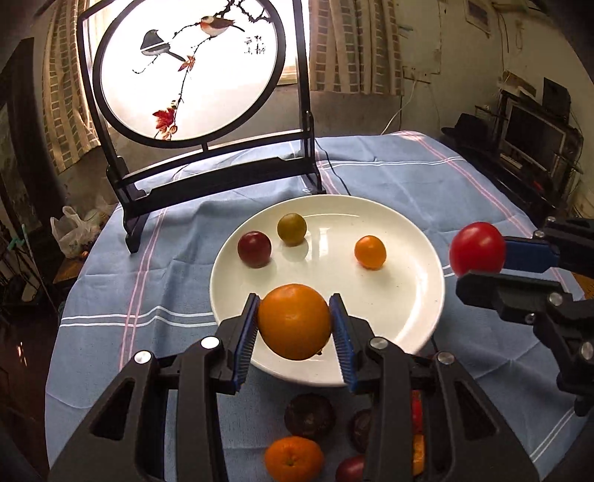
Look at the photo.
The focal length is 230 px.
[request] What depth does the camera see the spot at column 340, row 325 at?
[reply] ~92 mm
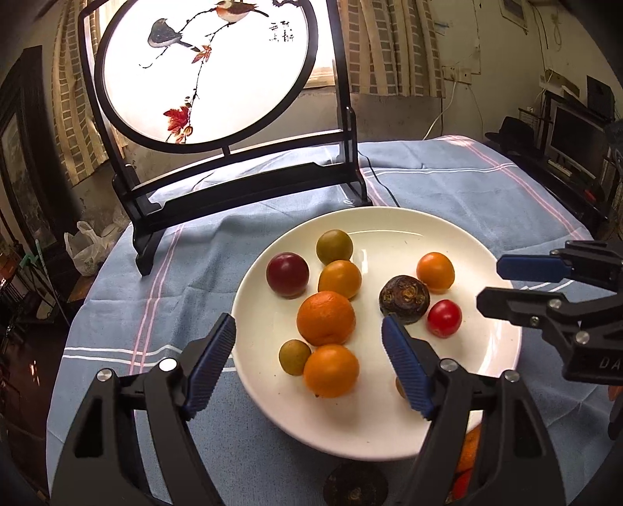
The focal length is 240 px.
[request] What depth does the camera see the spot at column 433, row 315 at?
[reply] ~166 mm
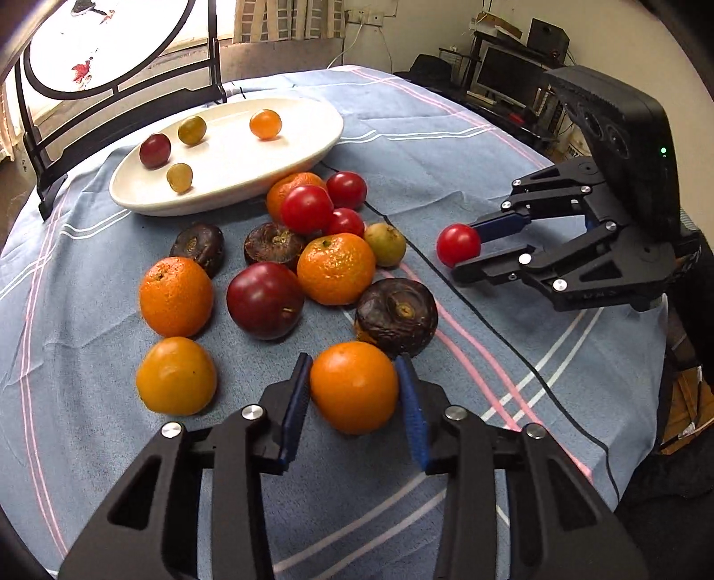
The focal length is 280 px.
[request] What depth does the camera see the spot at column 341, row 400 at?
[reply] ~95 mm
